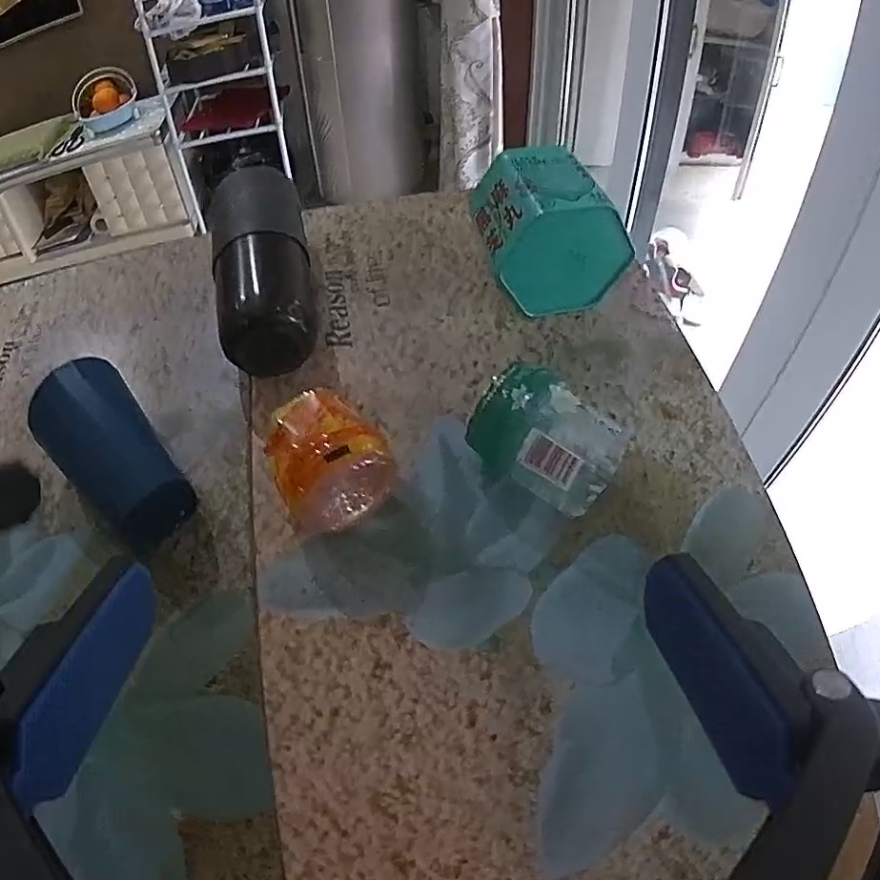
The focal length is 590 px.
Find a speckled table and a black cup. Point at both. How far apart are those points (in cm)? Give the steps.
Speckled table: pixel (445, 743), depth ≈ 25.9 cm
Black cup: pixel (259, 271), depth ≈ 38.9 cm
Offset across the image ≈ 28.7 cm
Depth offset = 38.9 − 25.9 = 13.0 cm
Straight-line distance = √(offset across the image² + depth offset²) = √(28.7² + 13.0²) = 31.5 cm
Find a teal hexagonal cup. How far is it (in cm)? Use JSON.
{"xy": [550, 233], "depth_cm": 37.6}
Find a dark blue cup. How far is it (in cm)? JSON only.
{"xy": [112, 452], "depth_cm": 30.9}
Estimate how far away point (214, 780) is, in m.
0.247
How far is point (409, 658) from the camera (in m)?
0.290
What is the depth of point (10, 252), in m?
1.654
